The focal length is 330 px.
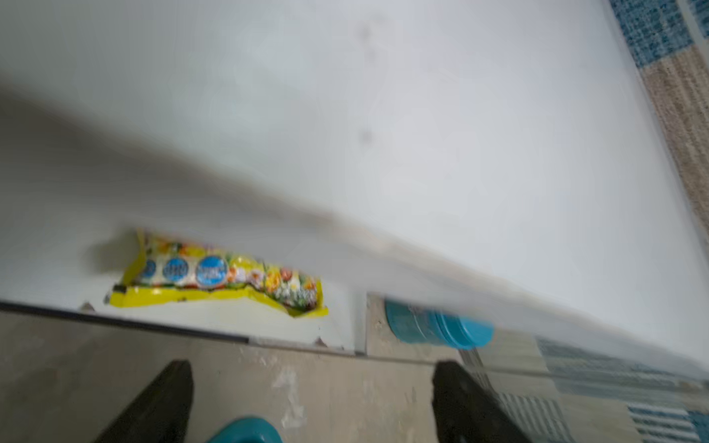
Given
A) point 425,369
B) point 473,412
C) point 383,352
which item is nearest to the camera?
point 473,412

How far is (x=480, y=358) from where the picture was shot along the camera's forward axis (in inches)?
26.66

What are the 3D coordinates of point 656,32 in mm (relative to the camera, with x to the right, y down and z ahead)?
(344, -206, 407)

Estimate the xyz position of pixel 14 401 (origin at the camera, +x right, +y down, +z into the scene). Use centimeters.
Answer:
(-25.0, 12.4, 23.3)

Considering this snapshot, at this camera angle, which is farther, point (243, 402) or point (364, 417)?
point (364, 417)

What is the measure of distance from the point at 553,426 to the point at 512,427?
675mm

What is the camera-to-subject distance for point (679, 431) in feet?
1.70

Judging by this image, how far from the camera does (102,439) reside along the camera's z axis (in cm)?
6.6

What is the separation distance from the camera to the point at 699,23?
385 mm

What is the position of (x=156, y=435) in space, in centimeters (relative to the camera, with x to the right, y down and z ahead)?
(-4.1, 4.1, 7.0)

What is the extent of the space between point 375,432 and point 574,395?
1.099ft

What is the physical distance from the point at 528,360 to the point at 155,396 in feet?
2.17

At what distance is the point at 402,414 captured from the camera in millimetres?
505

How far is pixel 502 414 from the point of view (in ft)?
0.26

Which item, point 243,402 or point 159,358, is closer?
point 159,358

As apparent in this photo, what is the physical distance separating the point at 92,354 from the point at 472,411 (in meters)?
0.31

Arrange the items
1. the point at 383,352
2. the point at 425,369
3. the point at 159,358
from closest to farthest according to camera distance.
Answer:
1. the point at 159,358
2. the point at 383,352
3. the point at 425,369

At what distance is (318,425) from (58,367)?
267mm

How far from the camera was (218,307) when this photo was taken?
0.572 ft

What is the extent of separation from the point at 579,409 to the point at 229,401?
1.769 ft

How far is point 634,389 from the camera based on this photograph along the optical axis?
0.54 m

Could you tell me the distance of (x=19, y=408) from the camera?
23.4 centimetres
